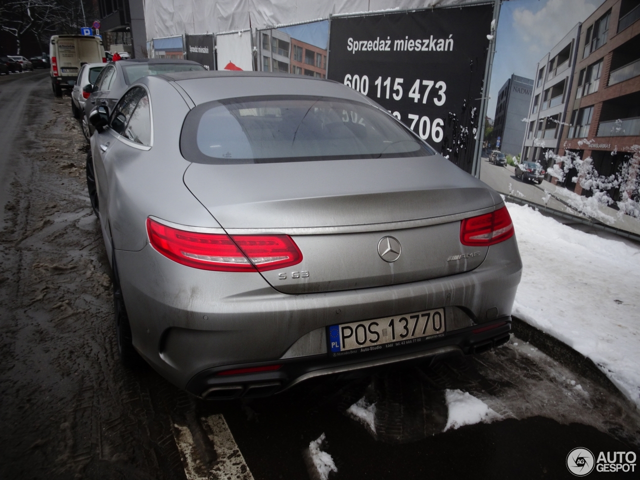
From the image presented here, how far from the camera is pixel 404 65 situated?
6145 mm

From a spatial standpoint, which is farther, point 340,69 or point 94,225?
point 340,69

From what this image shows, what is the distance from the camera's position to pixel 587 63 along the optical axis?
4.38 metres

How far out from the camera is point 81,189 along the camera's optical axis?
6383 mm

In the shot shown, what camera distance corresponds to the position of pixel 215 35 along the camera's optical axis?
13.0 meters

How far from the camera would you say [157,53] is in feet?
59.6

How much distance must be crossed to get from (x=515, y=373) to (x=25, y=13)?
226ft

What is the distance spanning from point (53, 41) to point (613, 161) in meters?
23.5

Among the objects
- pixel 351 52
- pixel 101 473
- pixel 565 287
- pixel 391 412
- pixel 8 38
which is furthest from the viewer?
pixel 8 38

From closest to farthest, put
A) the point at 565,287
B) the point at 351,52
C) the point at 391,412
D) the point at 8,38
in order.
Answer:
the point at 391,412, the point at 565,287, the point at 351,52, the point at 8,38

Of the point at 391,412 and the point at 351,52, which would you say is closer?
the point at 391,412

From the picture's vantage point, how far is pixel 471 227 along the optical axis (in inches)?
79.4

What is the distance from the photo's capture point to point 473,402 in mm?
2338

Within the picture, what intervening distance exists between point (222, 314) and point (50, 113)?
15361mm

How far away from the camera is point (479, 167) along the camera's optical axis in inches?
214

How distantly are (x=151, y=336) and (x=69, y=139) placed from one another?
974 cm

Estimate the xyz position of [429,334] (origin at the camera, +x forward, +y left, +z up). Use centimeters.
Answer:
(196, -45, -39)

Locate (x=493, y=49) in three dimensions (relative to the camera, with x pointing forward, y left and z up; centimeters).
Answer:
(499, -182, 200)

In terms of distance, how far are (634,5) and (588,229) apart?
1979 mm

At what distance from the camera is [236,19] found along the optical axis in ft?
40.5

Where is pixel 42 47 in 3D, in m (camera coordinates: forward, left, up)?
(63.34, 36.92, 25.60)

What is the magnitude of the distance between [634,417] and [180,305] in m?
2.17
